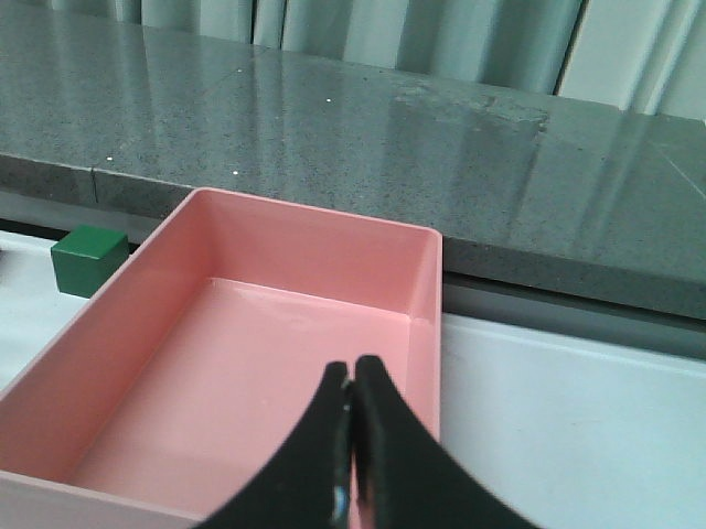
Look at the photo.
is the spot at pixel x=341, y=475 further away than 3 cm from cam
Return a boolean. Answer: True
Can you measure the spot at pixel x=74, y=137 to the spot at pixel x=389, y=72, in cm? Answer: About 63.1 cm
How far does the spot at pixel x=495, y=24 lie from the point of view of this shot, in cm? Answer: About 101.7 cm
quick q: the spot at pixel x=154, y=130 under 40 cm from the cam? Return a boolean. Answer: False
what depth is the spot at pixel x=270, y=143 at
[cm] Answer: About 65.8 cm
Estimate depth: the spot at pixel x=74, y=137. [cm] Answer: About 59.6 cm
